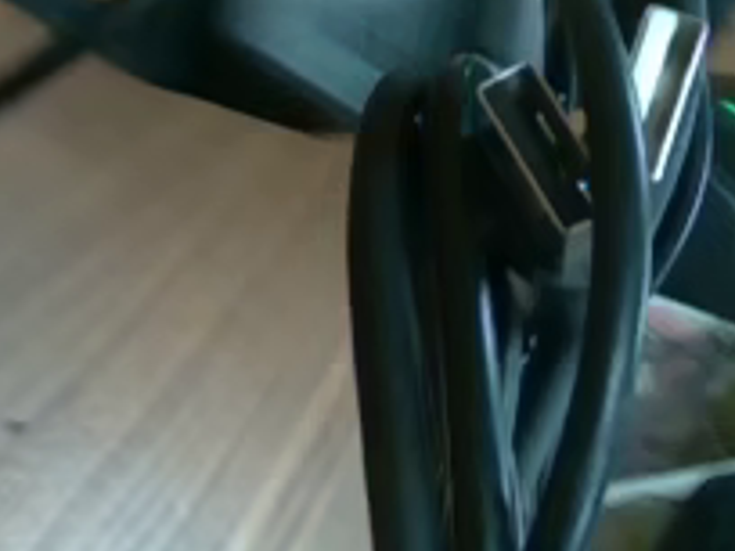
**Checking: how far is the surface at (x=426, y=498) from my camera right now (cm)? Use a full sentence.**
The surface at (x=426, y=498) sits 8.0 cm from the camera.

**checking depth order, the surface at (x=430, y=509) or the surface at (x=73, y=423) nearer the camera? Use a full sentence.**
Between the surface at (x=73, y=423) and the surface at (x=430, y=509), the nearer to the camera turns out to be the surface at (x=430, y=509).

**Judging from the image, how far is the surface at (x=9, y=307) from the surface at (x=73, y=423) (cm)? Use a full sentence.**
In the real scene, the surface at (x=9, y=307) and the surface at (x=73, y=423) are separated by 4.7 cm, point to point.

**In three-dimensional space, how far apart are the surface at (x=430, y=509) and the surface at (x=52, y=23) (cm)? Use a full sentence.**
The estimated distance from the surface at (x=52, y=23) to the surface at (x=430, y=509) is 20.3 cm.

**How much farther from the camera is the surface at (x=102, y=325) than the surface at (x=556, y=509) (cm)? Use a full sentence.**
The camera's distance to the surface at (x=102, y=325) is greater than its distance to the surface at (x=556, y=509) by 35.8 cm.

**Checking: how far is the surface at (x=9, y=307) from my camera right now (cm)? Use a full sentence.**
From the viewpoint of this photo, the surface at (x=9, y=307) is 40.5 cm away.

